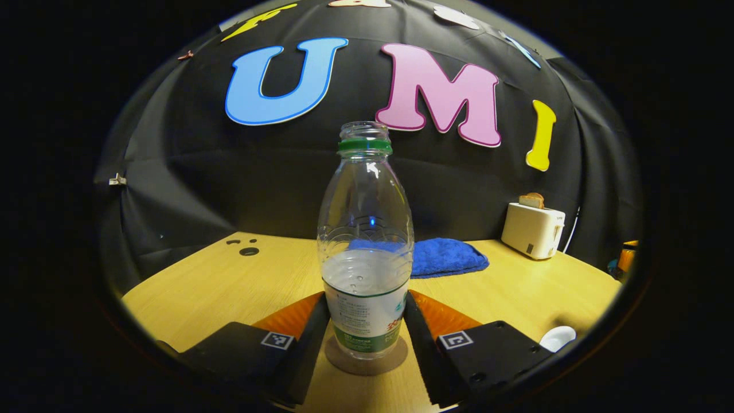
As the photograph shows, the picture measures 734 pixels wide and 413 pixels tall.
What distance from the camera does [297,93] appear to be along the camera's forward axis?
0.306 metres

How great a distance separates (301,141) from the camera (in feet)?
1.194

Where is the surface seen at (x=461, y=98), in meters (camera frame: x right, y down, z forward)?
(0.226, -0.313, 0.339)

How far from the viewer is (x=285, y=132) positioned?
34.8cm

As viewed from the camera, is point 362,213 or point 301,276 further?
point 301,276

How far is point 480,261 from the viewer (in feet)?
1.158

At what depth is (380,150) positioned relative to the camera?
0.095m

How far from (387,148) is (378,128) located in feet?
0.046

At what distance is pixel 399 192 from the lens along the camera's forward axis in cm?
10.0

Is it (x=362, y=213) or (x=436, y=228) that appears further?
(x=436, y=228)

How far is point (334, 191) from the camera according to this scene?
97mm

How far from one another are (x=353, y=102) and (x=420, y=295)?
40.3 centimetres

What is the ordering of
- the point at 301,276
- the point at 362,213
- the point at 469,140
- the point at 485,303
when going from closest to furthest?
the point at 362,213 < the point at 485,303 < the point at 301,276 < the point at 469,140

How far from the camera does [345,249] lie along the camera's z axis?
9.3cm

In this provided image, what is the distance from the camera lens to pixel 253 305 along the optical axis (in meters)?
0.213

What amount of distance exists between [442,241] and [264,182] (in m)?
0.488

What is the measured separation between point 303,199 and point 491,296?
481 mm

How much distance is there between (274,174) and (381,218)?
0.398m

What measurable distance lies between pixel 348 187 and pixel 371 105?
346mm

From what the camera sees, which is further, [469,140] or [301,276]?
[469,140]

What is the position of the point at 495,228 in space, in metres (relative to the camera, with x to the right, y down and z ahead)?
(0.429, 0.072, 0.531)

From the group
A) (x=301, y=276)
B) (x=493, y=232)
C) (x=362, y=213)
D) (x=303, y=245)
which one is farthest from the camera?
(x=493, y=232)

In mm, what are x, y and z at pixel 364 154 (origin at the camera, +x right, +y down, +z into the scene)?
(-3, -33, 94)
